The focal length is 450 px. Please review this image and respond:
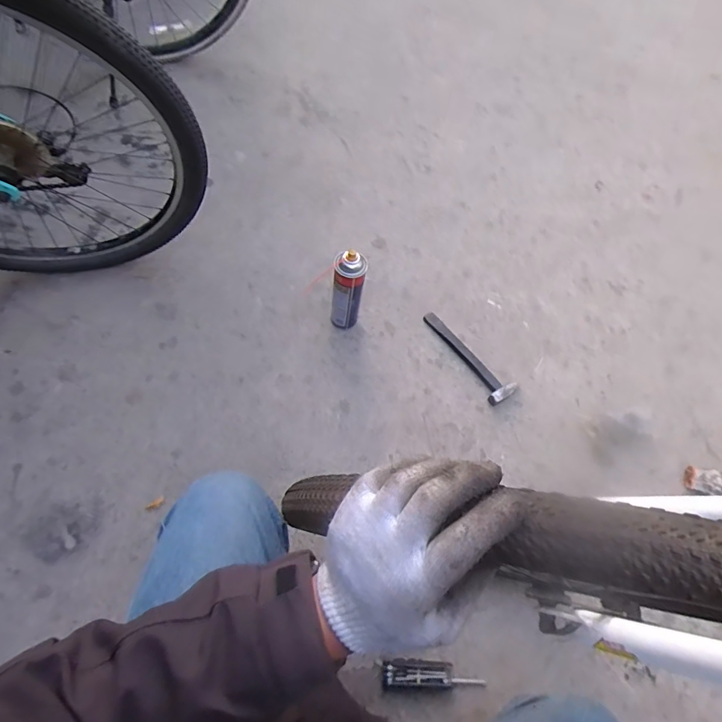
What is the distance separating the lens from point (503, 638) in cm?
78.9

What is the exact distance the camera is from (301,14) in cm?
165.9

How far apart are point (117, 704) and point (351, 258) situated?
75.6 cm

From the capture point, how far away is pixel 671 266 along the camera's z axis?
130.5 cm

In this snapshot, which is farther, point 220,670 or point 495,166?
point 495,166

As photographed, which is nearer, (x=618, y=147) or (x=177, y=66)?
(x=177, y=66)

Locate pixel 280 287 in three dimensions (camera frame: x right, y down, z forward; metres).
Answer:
(-0.210, -0.191, 1.174)

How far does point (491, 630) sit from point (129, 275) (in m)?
1.042

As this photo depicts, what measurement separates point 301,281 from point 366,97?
771 millimetres

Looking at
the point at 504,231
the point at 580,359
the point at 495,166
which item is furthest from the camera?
the point at 495,166

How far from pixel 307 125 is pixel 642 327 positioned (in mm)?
1167

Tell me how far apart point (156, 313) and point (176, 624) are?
0.794 m

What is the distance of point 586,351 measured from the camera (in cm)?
114.3

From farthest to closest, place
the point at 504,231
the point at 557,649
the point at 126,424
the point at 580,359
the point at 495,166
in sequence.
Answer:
the point at 495,166 > the point at 504,231 > the point at 580,359 > the point at 126,424 > the point at 557,649

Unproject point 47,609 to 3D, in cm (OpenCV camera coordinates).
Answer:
(-50.4, 40.0, 72.9)

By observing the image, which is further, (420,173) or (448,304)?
(420,173)

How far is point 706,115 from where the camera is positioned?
167.0 cm

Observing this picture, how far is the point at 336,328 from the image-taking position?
108.3cm

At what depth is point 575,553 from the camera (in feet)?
0.896

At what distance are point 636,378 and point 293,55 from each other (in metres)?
1.448

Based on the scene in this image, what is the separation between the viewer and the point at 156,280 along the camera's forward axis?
1065 mm

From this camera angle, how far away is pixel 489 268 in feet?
3.980

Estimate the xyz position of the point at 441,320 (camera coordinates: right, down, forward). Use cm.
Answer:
(19.8, -9.8, 110.9)
